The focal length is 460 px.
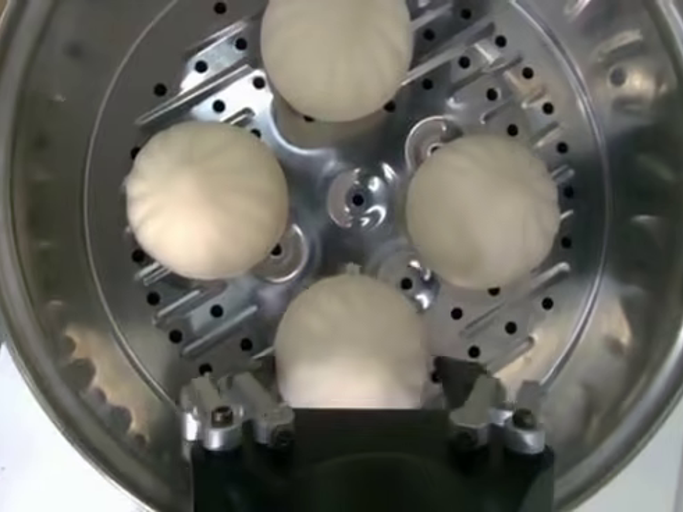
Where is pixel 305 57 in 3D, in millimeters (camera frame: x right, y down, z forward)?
(-17, -92, 212)

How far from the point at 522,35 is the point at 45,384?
281 mm

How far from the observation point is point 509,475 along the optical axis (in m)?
0.136

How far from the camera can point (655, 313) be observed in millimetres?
196

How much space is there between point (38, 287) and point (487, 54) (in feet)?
0.813

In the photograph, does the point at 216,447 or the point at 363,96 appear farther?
the point at 363,96

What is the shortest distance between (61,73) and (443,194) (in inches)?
7.07

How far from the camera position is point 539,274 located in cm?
25.1

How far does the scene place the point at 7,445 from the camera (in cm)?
36.7

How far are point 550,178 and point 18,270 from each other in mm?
230

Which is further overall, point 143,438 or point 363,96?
point 363,96

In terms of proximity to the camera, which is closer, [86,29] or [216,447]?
[216,447]

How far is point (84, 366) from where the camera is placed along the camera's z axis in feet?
0.624

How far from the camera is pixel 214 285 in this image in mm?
238

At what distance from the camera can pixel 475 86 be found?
250mm

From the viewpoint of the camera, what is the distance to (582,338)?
246 millimetres

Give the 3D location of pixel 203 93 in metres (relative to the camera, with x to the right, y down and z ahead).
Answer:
(-0.074, -0.087, 0.242)

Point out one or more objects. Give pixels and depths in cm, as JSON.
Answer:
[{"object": "steamer", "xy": [665, 278], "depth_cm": 20.0}]
